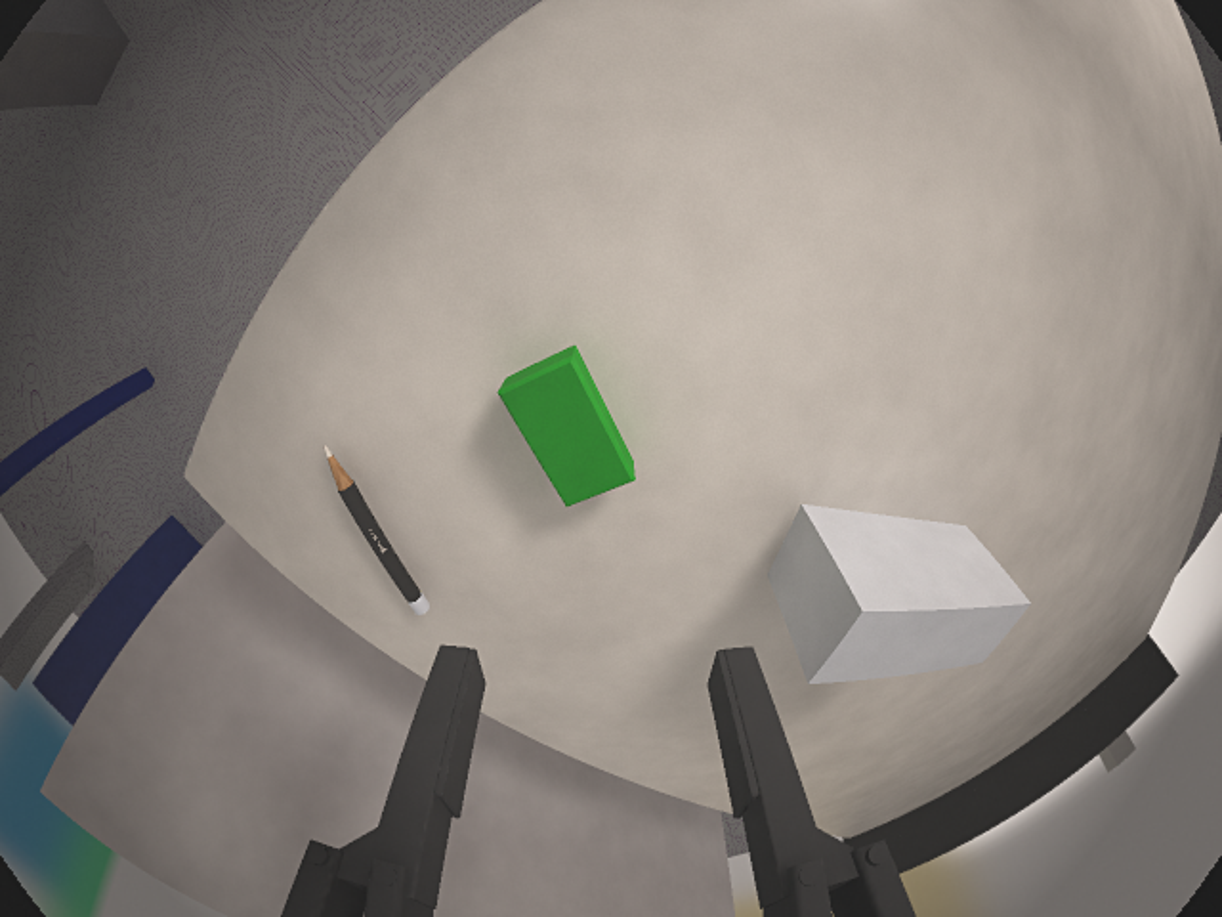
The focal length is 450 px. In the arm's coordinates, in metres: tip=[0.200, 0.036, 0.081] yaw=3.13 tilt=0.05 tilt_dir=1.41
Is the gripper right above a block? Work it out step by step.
Block: at (568, 426)
Going straight down, the gripper lands at: (598, 529)
Error right in the image: about -0.009 m
Error up in the image: about 0.050 m
Image right, in the arm's axes = (cos(yaw), sin(yaw)) = (cos(3.13), sin(3.13)) = (-1.000, 0.012)
Image up, in the arm's axes = (-sin(yaw), cos(yaw)) = (-0.012, -1.000)
Move = error right * image right + error up * image up = -0.009 * (-1.000, 0.012) + 0.050 * (-0.012, -1.000) = (0.008, -0.050) m
Goal = tip + move = (0.200, 0.036) + (0.008, -0.050) = (0.208, -0.014) m
Length of the move = sqrt(0.008^2 + (-0.050)^2) = 0.051 m
Lined up (within 0.02 m)? 0.051 >= 0.02, so no
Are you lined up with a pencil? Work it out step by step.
Pencil: at (377, 537)
Going straight down, the gripper lands at: (598, 529)
Error right in the image: about -0.088 m
Error up in the image: about -0.003 m
Image right, in the arm's axes = (cos(yaw), sin(yaw)) = (cos(3.13), sin(3.13)) = (-1.000, 0.012)
Image up, in the arm's axes = (-sin(yaw), cos(yaw)) = (-0.012, -1.000)
Move = error right * image right + error up * image up = -0.088 * (-1.000, 0.012) + (-0.003) * (-0.012, -1.000) = (0.088, 0.002) m
Goal = tip + move = (0.200, 0.036) + (0.088, 0.002) = (0.288, 0.038) m
Length of the move = sqrt(0.088^2 + 0.002^2) = 0.088 m
Lined up (within 0.02 m)? 0.088 >= 0.02, so no
